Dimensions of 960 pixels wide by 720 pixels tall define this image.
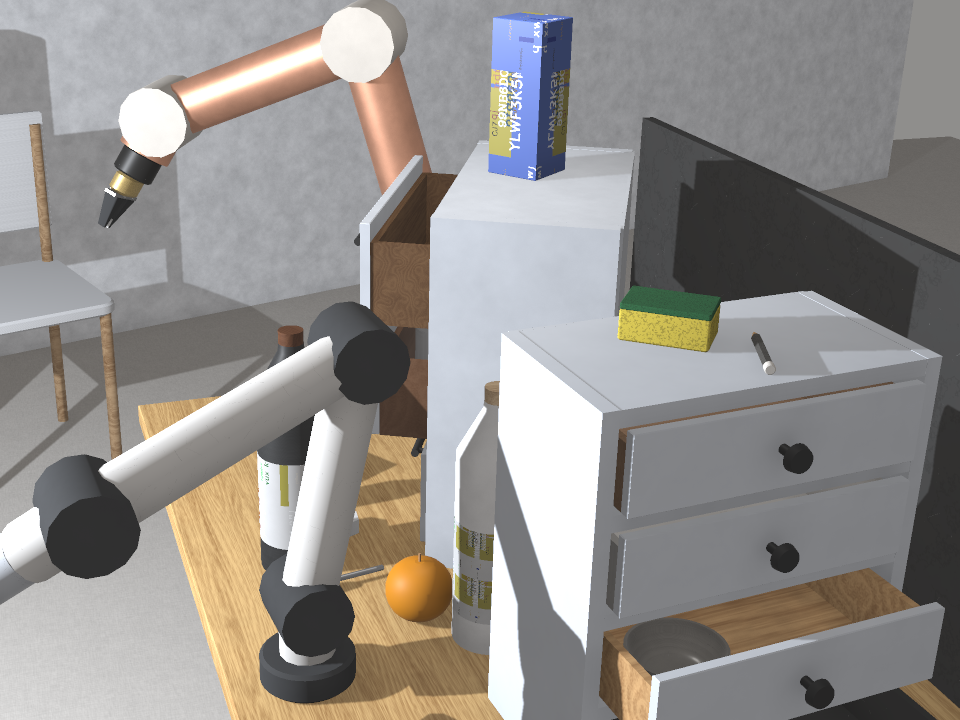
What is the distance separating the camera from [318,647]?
1.398 metres

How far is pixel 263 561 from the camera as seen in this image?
1660 mm

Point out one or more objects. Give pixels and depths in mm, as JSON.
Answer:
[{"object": "sponge", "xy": [669, 318], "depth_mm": 1242}, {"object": "box", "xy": [529, 94], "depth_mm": 1641}]

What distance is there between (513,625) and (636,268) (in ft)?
3.591

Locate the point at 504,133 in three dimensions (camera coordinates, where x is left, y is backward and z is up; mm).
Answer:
(-31, -1679, 285)

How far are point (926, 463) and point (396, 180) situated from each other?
75.5cm

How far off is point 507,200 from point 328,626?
0.541 metres

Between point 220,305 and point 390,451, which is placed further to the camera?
point 220,305

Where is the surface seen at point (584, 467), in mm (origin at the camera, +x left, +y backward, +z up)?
(-90, -1153, -93)

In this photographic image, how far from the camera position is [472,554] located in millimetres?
1464

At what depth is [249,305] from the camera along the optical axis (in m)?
4.549

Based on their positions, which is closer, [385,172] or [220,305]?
[385,172]

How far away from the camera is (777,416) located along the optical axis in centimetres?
117.7

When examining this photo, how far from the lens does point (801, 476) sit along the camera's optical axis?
121.5cm

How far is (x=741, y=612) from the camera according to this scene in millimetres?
1382

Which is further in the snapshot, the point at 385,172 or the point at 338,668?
the point at 385,172

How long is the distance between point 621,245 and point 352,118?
10.472ft

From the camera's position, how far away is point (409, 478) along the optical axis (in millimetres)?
1900
